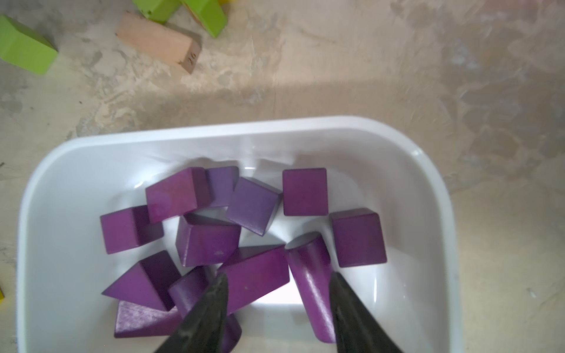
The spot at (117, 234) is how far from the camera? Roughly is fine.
155 mm

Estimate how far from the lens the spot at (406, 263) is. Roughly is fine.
121 mm

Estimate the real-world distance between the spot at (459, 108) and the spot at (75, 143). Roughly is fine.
264 mm

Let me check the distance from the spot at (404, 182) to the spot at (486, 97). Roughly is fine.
111 mm

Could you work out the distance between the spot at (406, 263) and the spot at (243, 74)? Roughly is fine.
180 mm

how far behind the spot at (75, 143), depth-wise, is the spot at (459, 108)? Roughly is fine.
29 mm

